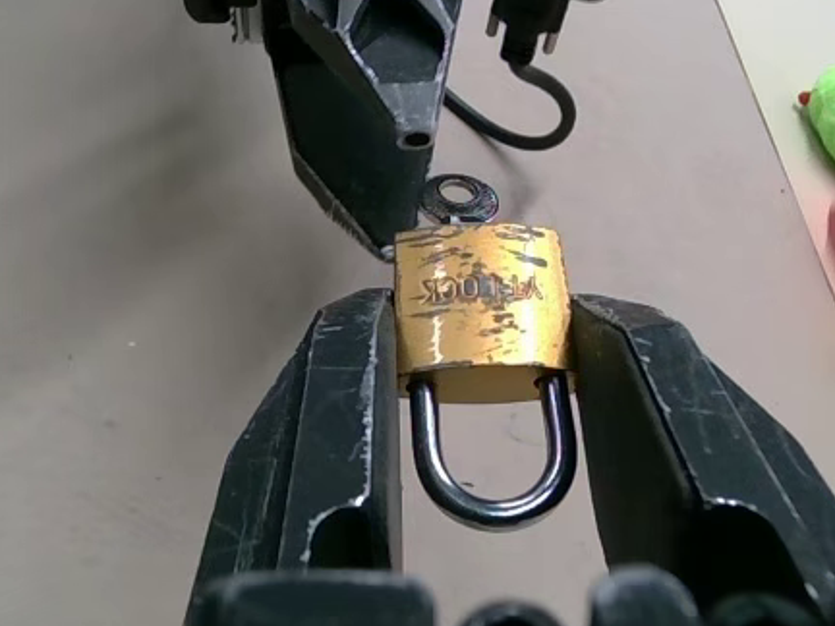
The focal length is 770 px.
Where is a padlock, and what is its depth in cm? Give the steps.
Pixel: (482, 296)
Edge pixels: (479, 226), (491, 529)
Span in the image = sqrt((491 - 479)**2 + (529 - 226)**2) = 303 px
True span ~ 3.8 cm
Distance from the camera = focal length * true span / span in the image = 770 * 3.8 / 303 = 9.7 cm
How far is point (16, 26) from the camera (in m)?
0.23
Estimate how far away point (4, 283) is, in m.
0.18
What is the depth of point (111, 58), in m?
0.24
